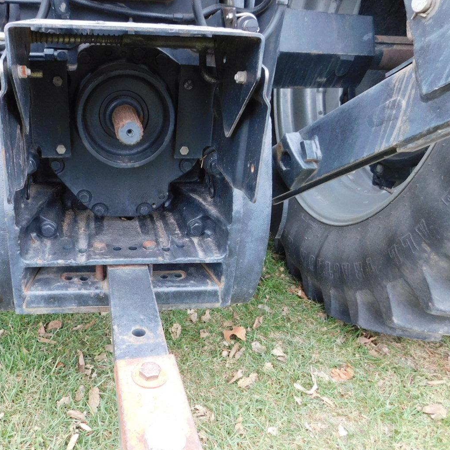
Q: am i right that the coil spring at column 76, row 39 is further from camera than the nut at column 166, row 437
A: yes
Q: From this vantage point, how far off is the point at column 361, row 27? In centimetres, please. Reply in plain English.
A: Roughly 104.1 cm.
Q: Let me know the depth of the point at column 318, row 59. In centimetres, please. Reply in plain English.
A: Depth: 103.7 cm.
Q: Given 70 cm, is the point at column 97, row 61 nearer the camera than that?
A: no
